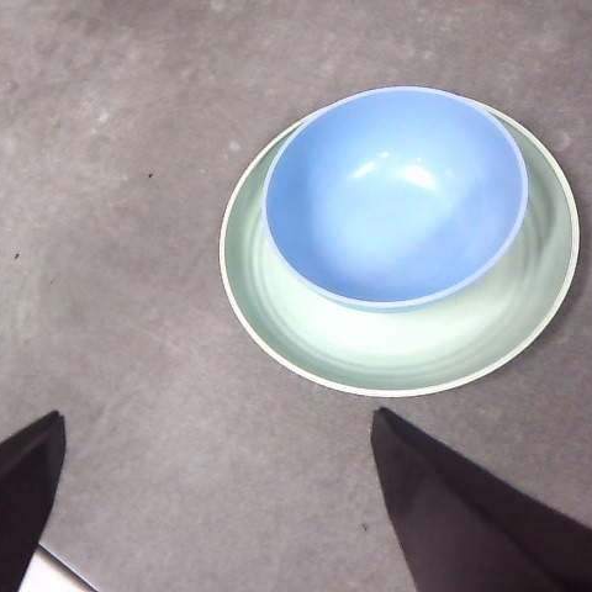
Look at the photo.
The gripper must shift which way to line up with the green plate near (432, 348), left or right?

Right for the green plate near (432, 348).

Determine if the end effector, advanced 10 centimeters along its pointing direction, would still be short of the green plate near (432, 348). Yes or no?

Yes.

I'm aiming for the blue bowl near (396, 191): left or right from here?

Easy: right.

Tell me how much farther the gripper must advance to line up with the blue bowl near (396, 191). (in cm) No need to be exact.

About 26 centimeters.

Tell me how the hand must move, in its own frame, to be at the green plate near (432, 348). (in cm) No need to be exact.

Go 12 centimeters right, 7 centimeters down and 18 centimeters forward.

